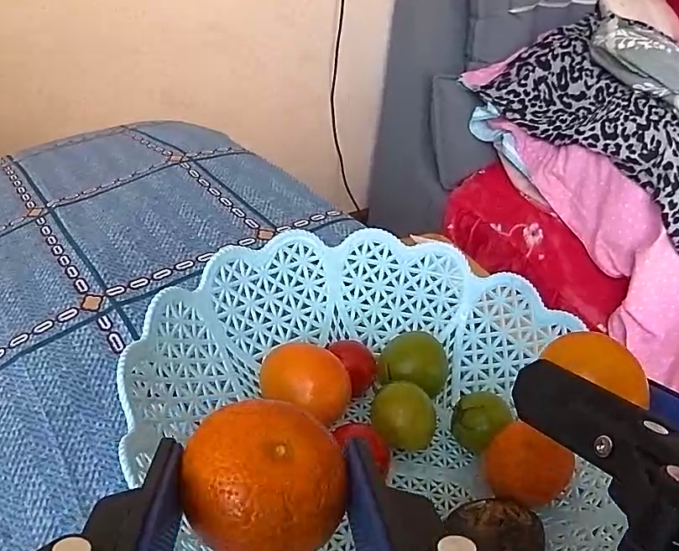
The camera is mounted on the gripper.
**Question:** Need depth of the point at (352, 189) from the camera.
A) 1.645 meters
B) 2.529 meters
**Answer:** A

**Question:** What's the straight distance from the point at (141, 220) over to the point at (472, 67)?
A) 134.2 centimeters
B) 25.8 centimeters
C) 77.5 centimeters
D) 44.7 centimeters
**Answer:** A

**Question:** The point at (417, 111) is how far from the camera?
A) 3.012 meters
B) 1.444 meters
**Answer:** B

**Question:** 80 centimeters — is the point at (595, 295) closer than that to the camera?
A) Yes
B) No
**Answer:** B

